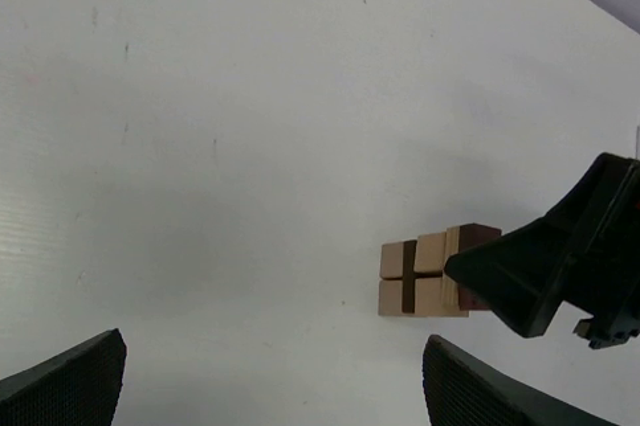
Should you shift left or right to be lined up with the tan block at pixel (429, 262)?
right

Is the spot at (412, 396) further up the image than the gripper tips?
no

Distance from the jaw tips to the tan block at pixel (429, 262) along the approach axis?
18.4 cm

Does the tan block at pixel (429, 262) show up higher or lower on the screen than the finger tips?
higher

